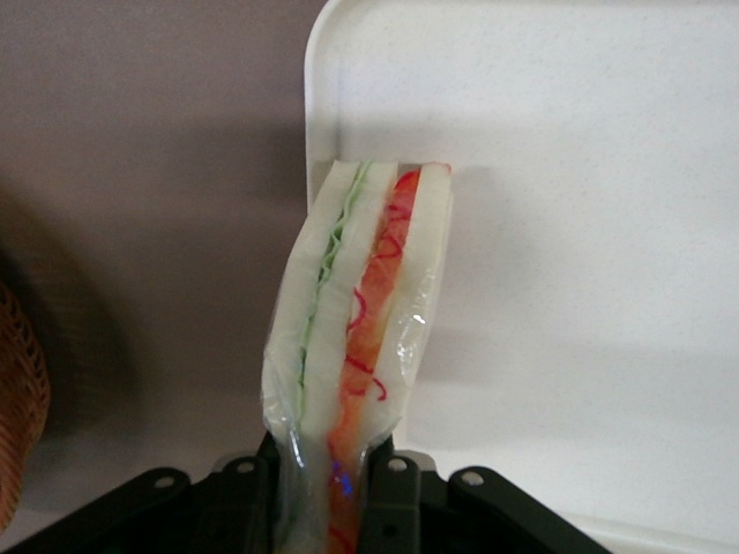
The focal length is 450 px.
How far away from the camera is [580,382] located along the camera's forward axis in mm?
213

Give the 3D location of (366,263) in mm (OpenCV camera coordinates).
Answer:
(-2, -6, 152)

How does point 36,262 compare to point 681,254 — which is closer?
point 681,254

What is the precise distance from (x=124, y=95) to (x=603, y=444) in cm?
28.6

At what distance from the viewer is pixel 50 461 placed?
32.9cm

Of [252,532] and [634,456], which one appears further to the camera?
[634,456]

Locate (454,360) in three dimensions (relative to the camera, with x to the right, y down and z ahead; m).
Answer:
(0.040, 0.039, 0.222)

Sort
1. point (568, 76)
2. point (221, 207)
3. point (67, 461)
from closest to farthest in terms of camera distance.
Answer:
point (568, 76), point (221, 207), point (67, 461)

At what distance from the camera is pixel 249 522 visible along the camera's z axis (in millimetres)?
94

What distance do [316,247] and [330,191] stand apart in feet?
0.089

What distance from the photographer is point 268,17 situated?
179 mm

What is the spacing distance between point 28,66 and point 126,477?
0.871 ft

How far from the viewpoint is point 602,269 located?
0.621 ft

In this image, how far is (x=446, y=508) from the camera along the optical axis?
0.345ft

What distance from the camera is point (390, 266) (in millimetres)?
150

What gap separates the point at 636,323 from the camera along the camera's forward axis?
0.196m

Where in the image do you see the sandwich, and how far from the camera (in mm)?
(357, 347), 138 mm

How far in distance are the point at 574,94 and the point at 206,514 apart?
0.177 meters
